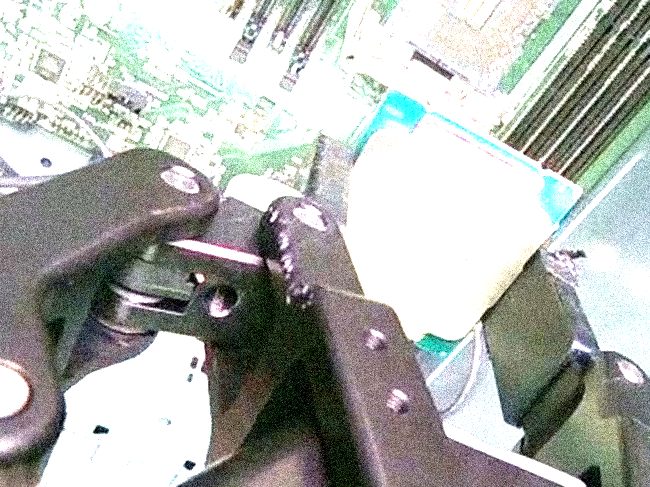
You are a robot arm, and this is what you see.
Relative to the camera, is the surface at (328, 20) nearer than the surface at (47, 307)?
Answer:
no
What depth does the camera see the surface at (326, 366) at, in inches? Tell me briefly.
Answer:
About 3.1 inches.
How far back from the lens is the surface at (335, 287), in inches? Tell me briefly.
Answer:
Approximately 3.8 inches.
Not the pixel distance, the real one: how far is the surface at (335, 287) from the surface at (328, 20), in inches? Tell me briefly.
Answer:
Estimated: 7.8 inches.
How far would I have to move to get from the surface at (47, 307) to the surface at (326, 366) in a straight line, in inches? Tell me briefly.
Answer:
About 1.2 inches, straight-line.
